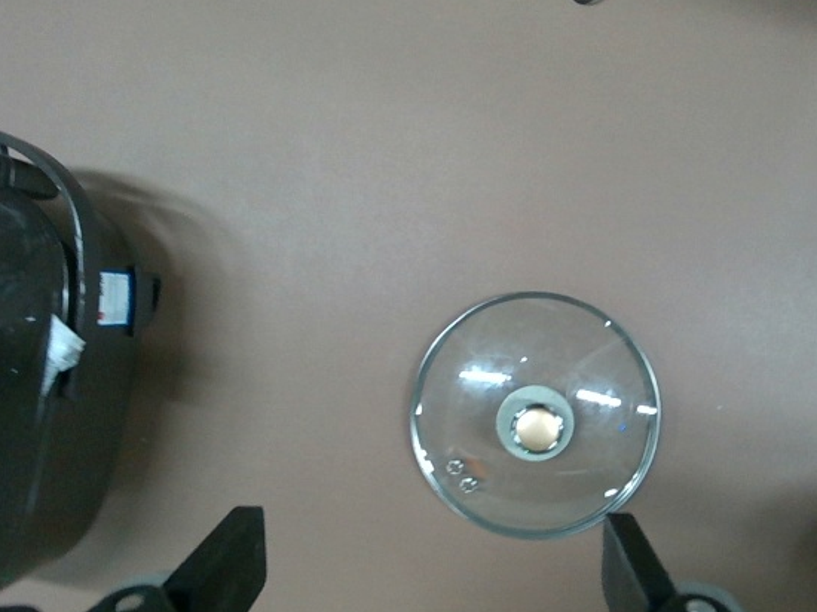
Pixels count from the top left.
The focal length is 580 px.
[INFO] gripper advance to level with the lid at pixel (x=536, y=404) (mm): 341
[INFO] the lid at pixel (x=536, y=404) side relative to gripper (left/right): right
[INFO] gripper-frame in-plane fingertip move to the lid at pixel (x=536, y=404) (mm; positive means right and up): 68, -37
